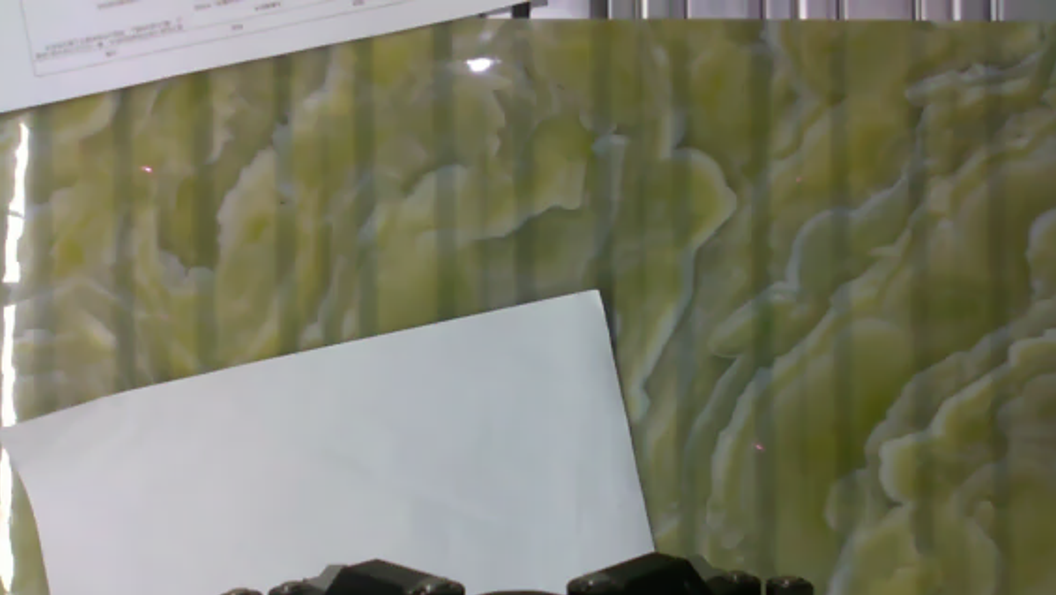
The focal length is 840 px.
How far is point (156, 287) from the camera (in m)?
0.418
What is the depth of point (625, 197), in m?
0.423
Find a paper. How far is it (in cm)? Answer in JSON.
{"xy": [417, 448], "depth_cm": 41.9}
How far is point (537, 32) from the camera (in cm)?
42.2
